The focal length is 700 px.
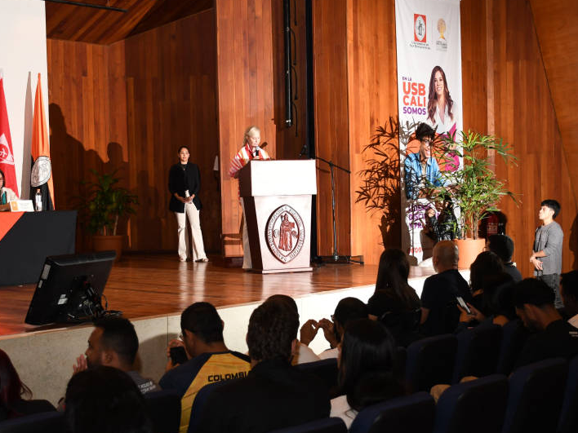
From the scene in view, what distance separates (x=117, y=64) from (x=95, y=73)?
36cm

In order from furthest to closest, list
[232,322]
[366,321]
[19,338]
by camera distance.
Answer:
1. [232,322]
2. [19,338]
3. [366,321]

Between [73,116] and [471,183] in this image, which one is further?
[73,116]

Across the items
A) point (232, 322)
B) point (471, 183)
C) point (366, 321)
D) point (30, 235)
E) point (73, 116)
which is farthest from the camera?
point (73, 116)

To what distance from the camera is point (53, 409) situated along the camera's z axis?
2103 mm

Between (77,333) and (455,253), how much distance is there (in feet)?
7.03

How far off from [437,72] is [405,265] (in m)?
5.11

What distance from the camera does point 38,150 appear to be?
27.7 ft

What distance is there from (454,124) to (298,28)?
2204 millimetres

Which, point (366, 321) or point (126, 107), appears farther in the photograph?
point (126, 107)

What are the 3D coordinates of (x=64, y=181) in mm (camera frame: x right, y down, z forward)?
(-3231, -504, 9991)

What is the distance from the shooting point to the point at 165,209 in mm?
10325

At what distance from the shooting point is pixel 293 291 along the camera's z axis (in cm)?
507

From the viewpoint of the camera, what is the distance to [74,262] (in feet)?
12.4

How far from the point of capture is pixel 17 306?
4.69m

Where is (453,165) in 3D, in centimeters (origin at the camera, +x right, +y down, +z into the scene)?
(189, -58, 805)

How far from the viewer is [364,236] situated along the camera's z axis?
25.2ft

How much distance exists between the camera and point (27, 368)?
3.49 m

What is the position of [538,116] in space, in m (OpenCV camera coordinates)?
(3.17, -1.28, 8.91)

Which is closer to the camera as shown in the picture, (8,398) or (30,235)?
(8,398)

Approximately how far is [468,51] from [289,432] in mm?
7951

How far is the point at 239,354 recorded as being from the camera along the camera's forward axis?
2.82 m

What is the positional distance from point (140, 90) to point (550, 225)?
6.31 metres
